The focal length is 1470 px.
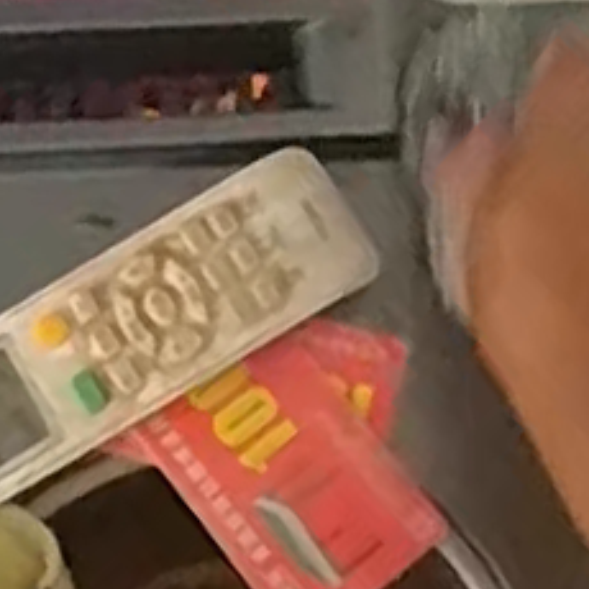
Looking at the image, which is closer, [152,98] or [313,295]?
[313,295]

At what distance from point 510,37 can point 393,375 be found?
0.105 meters

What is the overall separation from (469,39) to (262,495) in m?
0.146

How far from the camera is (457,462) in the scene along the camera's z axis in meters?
0.420

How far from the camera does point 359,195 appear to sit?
445 mm

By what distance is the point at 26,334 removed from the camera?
1.363 ft

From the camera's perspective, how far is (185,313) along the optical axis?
412 millimetres

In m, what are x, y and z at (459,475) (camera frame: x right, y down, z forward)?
(0.047, 0.051, 0.419)

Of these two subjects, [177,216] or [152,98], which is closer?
[177,216]

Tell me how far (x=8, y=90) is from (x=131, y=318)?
0.101 metres

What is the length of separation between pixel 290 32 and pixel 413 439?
0.424 ft

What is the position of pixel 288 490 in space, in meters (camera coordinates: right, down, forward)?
(-0.002, 0.056, 0.421)

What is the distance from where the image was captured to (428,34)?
0.435 m

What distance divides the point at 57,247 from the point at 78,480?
7.0 centimetres

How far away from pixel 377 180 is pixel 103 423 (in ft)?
0.363

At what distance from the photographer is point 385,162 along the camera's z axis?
440 mm

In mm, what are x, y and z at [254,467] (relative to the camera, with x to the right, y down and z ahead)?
(-11, 50, 422)

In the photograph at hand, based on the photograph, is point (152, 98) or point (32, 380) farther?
point (152, 98)

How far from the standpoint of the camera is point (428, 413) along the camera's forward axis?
0.422 meters

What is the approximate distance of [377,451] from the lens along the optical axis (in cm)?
42.4

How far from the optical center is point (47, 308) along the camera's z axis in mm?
417
